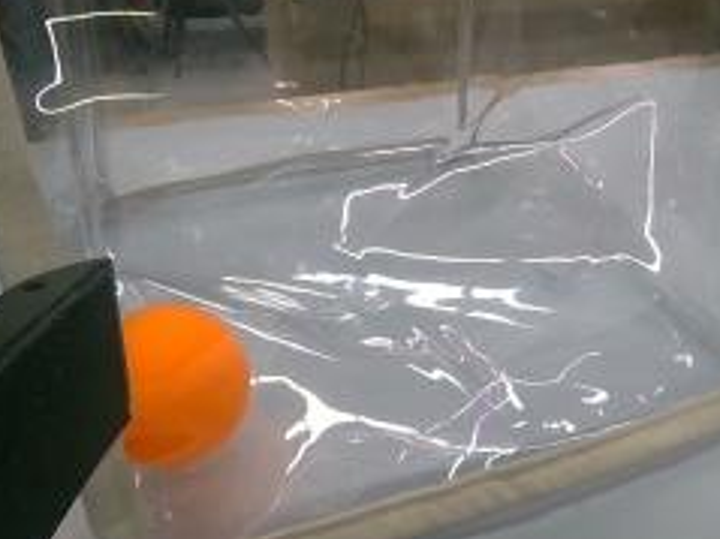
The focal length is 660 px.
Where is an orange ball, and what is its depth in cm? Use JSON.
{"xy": [182, 353], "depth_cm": 17.0}
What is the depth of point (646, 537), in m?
0.17
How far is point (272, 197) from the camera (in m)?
0.34
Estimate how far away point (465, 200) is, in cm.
33.4
